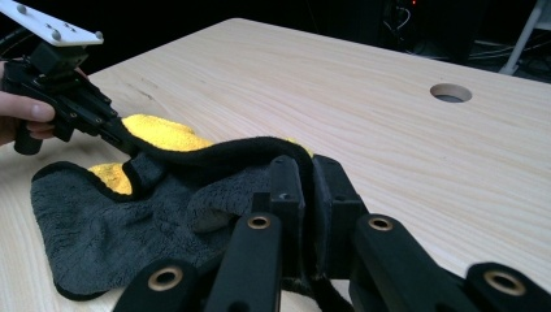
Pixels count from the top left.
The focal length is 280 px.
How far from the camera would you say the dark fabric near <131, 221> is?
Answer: about 261 millimeters
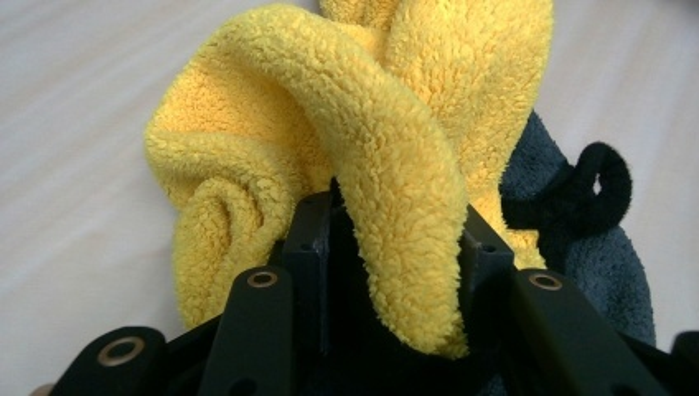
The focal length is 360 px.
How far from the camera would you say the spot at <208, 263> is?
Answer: about 95 millimeters
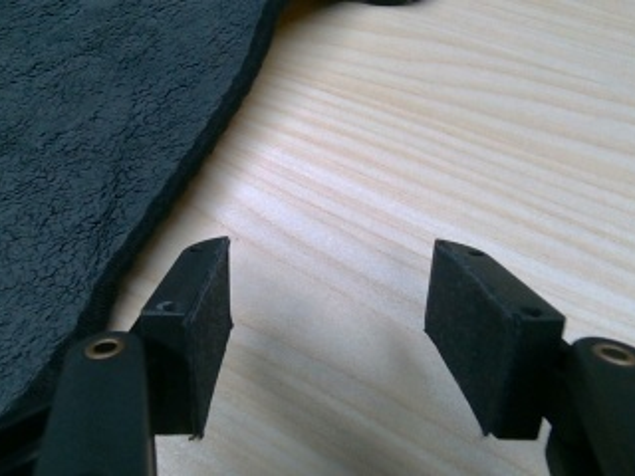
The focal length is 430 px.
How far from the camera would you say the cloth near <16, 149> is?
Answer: about 145 millimeters
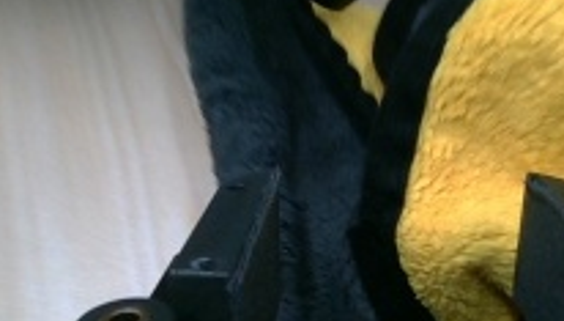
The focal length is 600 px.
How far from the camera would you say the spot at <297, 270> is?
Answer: about 123 millimeters
